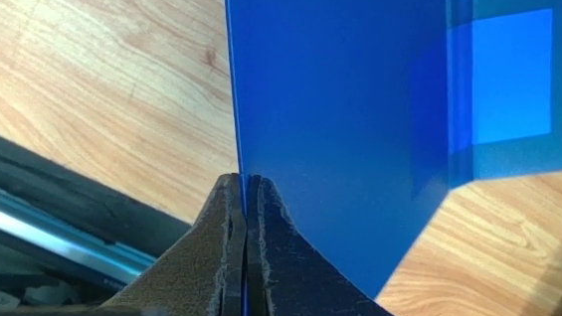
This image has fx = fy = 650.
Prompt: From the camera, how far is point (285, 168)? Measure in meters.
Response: 0.171 m

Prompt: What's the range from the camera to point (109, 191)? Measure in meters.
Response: 0.348 m

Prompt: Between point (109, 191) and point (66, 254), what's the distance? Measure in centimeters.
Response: 4.3 cm

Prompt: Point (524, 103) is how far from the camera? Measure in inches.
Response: 13.9 in

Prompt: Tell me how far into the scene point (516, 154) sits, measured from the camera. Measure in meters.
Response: 0.367 m

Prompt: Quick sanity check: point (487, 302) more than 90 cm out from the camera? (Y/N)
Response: N

